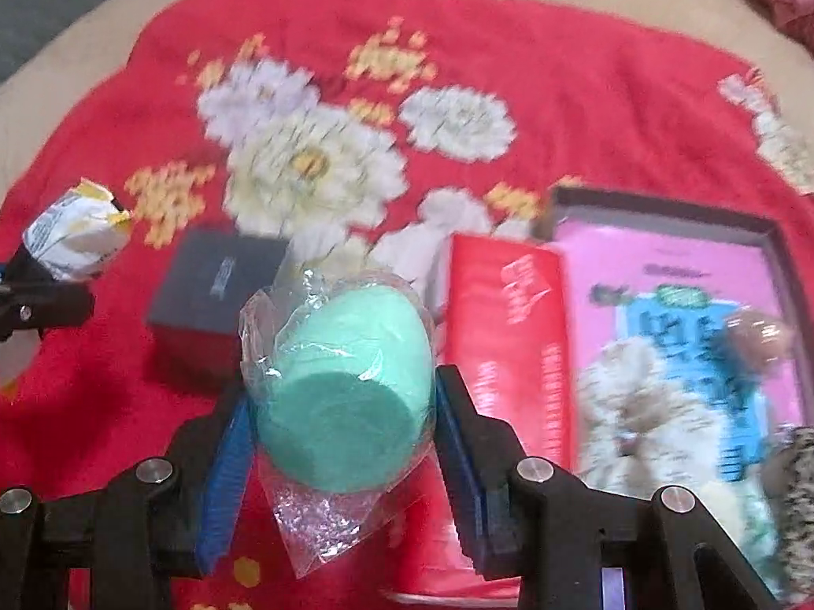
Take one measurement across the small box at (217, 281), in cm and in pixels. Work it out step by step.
Actual span ≈ 9.0 cm
Edge pixels: (181, 366), (238, 234)
Span in pixels = √((238 - 181)² + (366 - 234)²) = 144 px
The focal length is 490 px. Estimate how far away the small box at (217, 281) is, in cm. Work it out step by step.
Depth = focal length · actual span / span in pixels = 490 · 9.0 / 144 = 30.6 cm
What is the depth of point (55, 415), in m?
0.28
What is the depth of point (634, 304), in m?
0.30
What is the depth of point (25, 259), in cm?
17.4
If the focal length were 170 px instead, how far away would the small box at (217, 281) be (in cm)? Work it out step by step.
Depth = focal length · actual span / span in pixels = 170 · 9.0 / 144 = 10.6 cm
